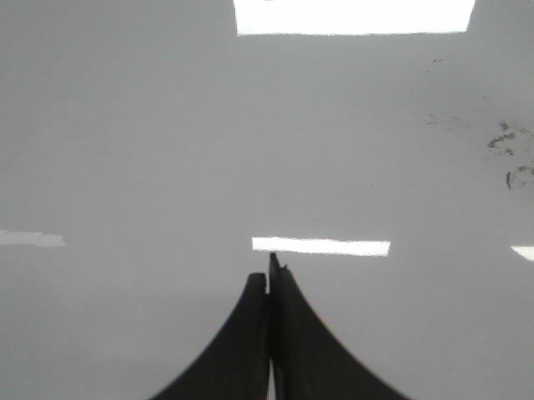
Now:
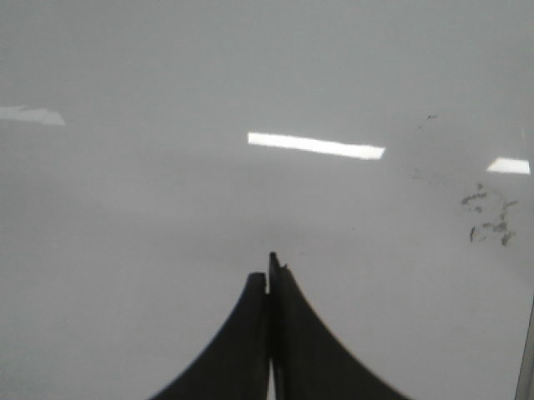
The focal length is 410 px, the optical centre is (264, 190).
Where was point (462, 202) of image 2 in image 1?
[489, 146]
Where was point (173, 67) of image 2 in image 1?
[164, 38]
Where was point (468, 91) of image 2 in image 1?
[470, 34]
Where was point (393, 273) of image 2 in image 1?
[426, 235]
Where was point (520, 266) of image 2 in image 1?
out of view
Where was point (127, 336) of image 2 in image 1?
[107, 344]
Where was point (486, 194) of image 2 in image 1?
[513, 134]
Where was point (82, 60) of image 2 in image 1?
[71, 40]
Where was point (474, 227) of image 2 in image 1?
[509, 173]
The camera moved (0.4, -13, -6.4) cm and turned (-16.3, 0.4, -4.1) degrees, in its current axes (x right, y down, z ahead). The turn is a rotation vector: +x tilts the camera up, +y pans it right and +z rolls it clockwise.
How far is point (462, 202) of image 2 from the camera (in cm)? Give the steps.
Match in image 1: (489, 146)
Lens distortion: small
Corrected for the turn = (489, 146) rotated by (16.3, -0.4, 4.1) degrees = (508, 39)
Shift in y = 39 - 202 = -163 px
Pixels from centre = 39 - 190 = -151 px
Depth = (focal length · move down - pixels from centre · move ahead) / shift = (410 · (-13) - (-151) · (-6.4)) / (-163) = (-5330 - 966.4) / (-163) = -6296.4 / (-163) = 38.6 cm
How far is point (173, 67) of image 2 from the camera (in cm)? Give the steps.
Match in image 1: (164, 38)
Lens distortion: small
Corrected for the turn = (164, 38) rotated by (16.3, -0.4, 4.1) degrees = (161, -124)
Shift in y = -124 - 67 = -191 px
Pixels from centre = -124 - 190 = -314 px
Depth = (focal length · move down - pixels from centre · move ahead) / shift = (410 · (-13) - (-314) · (-6.4)) / (-191) = (-5330 - 2009.6) / (-191) = -7339.6 / (-191) = 38.4 cm
